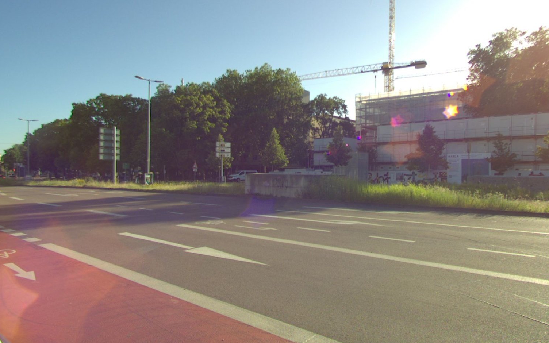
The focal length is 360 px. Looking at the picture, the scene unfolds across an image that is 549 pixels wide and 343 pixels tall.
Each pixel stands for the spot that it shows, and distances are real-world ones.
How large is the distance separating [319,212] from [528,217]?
6.05 metres

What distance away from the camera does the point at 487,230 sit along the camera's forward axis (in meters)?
8.12

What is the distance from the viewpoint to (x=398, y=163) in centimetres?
5132

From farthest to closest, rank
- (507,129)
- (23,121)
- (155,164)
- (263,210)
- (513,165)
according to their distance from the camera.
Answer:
(155,164), (23,121), (507,129), (513,165), (263,210)

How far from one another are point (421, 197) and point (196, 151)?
55.7 meters

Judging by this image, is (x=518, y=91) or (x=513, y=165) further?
(x=518, y=91)

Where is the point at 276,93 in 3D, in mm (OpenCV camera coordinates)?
(419, -16396, 78860)

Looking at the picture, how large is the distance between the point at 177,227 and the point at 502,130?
148 ft

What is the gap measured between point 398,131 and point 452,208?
138 feet

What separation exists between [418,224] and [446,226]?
660 millimetres

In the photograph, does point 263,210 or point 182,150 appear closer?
point 263,210

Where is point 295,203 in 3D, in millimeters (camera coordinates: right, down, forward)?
(897, 1327, 15555)

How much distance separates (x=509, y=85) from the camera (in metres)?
50.3

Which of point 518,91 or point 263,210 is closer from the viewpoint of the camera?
point 263,210

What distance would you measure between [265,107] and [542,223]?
72533mm

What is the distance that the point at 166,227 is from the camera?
9831mm

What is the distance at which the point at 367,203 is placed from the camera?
13916 millimetres

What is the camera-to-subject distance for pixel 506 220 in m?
9.30

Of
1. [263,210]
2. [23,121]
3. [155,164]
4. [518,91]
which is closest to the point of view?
[263,210]

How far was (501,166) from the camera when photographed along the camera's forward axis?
3955 centimetres

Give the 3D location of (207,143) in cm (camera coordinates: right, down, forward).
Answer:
(-1169, -487, 6475)

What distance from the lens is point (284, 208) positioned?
1368 centimetres

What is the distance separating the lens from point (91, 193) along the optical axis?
26.1m
